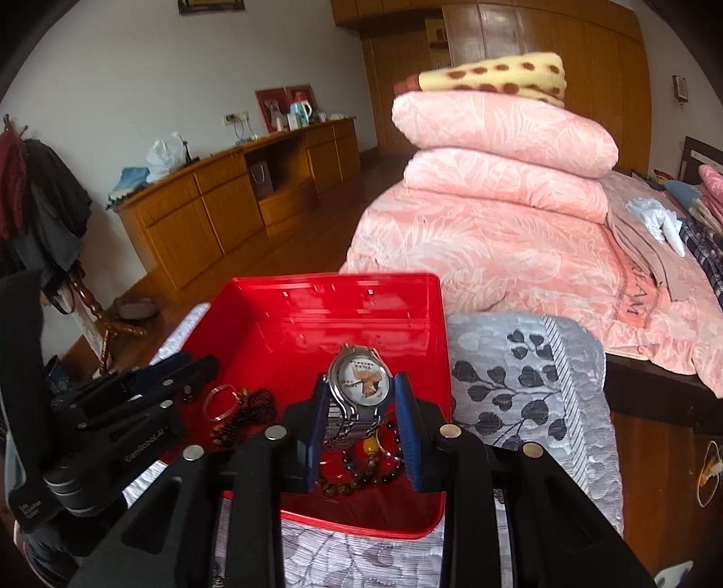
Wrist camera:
Depth reading at point x=316, y=301 in cm?
Answer:
approx. 31.8 cm
What's the distance to point x=286, y=102 from the camera position in cm?
Answer:
approx. 206.6 cm
Nearer to camera: point x=178, y=197, or point x=381, y=516?
Answer:
point x=381, y=516
200 cm — is point x=152, y=215 closer than that to the camera? (Y/N)
Answer:
Y
Compare the depth of point x=504, y=264 and point x=247, y=235; which is closer to the camera?
Answer:
point x=504, y=264
Please estimate how far point x=247, y=235 lies from point x=316, y=301. I need it in cm.
Answer:
approx. 160.6 cm
